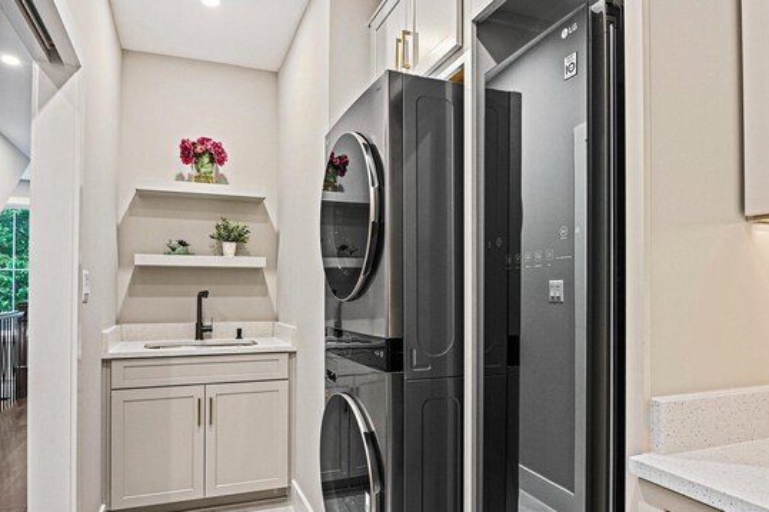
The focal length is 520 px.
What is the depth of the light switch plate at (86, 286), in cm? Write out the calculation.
Edges: (86, 269), (85, 304)
True size ≈ 13.4 cm
Size in pixels = √((86 - 85)² + (304 - 269)²) = 35 px
Distance = focal length · true size / size in pixels = 520 · 13.4 / 35 = 199.1 cm
